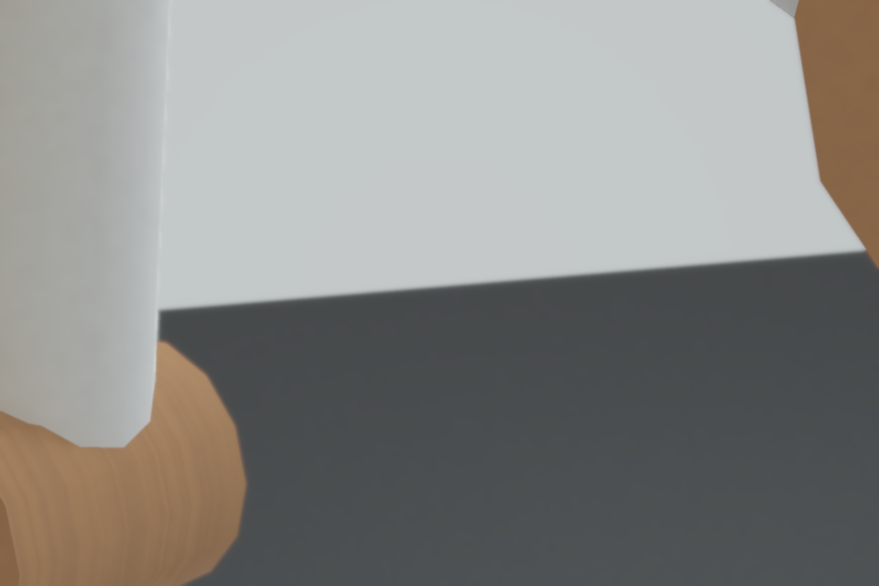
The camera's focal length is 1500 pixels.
(1) How far away from the viewer does the spot at pixel <237, 422> sit?
A. 0.80 metres
B. 1.73 metres
C. 0.37 metres
D. 3.75 metres
Solution: D
(2) From the camera's point of view, how much farther is the spot at pixel <554, 457> than the spot at pixel <199, 582>?
A. 0.46 metres
B. 0.76 metres
Solution: B
(3) distance from camera to the spot at pixel <485, 357>?
A. 2.37 metres
B. 8.28 metres
C. 4.43 metres
Solution: C
(4) depth of the spot at pixel <157, 59>
A. 0.28 metres
B. 0.93 metres
C. 0.41 metres
D. 0.62 metres
Solution: C
(5) what depth is the spot at pixel <873, 211> at
A. 0.17 metres
B. 0.12 metres
Solution: A
